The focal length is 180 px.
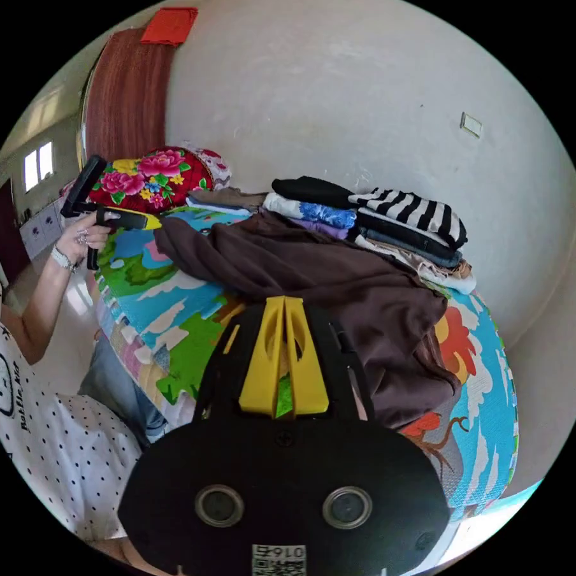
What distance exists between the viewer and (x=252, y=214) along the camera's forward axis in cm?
87.2

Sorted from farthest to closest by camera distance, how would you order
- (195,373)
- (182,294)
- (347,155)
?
(347,155)
(182,294)
(195,373)

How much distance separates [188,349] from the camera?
286 millimetres

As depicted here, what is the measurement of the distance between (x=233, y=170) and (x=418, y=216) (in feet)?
4.402

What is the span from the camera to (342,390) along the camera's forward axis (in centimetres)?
6.1

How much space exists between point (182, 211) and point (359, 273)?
3.269 feet

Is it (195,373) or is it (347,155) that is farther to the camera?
(347,155)

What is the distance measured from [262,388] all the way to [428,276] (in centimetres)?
79.5

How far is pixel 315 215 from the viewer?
73.0 centimetres

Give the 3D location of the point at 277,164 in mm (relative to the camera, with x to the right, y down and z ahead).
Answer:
(-69, -868, 1100)

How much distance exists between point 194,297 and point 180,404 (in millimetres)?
240

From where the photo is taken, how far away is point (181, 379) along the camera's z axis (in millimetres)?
242

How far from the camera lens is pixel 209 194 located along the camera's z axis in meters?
1.031

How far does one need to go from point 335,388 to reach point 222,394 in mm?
44

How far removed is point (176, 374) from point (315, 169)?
124.8 cm

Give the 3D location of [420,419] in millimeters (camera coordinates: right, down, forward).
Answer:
(234, 221, 206)

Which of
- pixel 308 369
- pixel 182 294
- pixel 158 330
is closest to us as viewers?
pixel 308 369

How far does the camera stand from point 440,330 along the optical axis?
0.378m

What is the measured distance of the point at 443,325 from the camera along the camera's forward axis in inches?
15.48

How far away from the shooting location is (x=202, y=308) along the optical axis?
1.194ft

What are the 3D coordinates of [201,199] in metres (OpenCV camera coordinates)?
(-0.515, -0.545, 0.948)

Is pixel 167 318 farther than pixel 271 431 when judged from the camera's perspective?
Yes

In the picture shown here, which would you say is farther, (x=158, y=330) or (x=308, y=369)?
(x=158, y=330)
